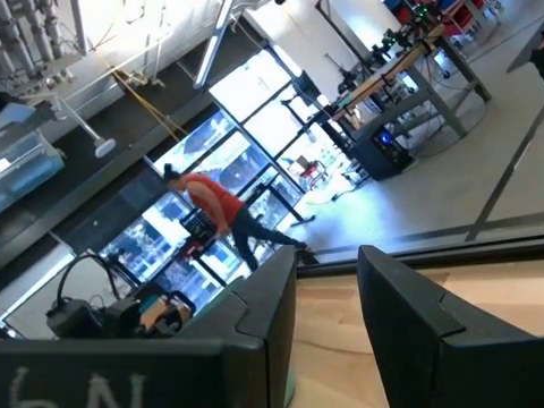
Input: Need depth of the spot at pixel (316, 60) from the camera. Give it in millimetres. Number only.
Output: 4510
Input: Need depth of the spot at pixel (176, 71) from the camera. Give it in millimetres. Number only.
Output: 4766
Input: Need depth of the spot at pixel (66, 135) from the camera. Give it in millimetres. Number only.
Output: 4406
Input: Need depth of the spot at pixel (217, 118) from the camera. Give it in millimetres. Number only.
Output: 4800
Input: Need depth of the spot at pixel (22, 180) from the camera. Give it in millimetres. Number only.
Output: 4057
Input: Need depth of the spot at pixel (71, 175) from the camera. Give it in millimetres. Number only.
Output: 4358
